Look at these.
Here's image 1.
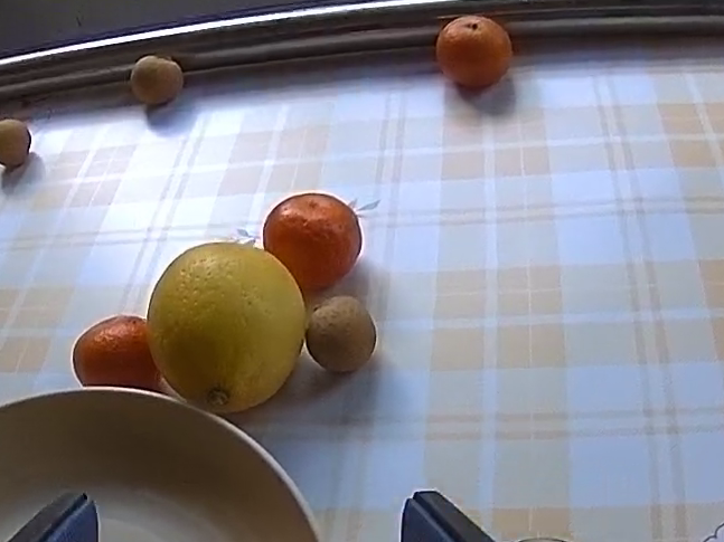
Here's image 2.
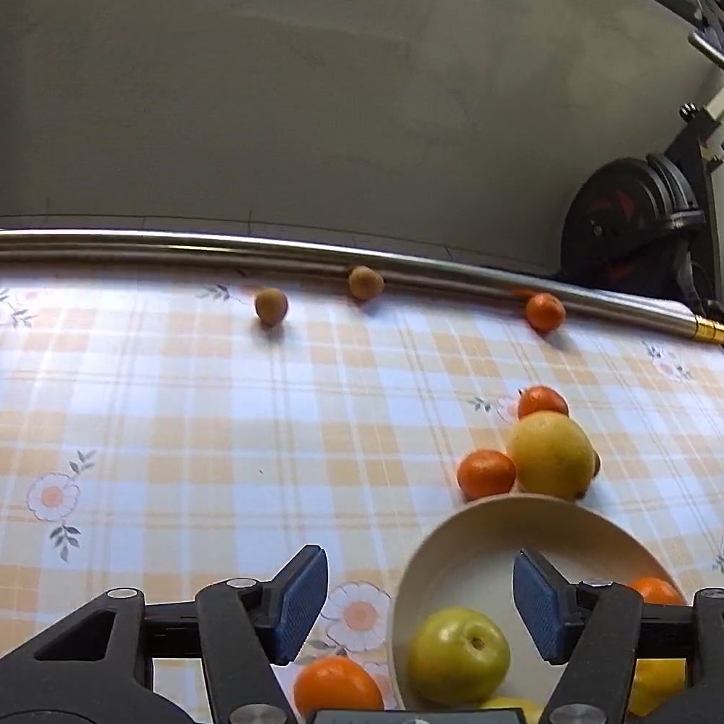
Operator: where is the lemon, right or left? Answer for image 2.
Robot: right
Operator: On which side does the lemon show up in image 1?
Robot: left
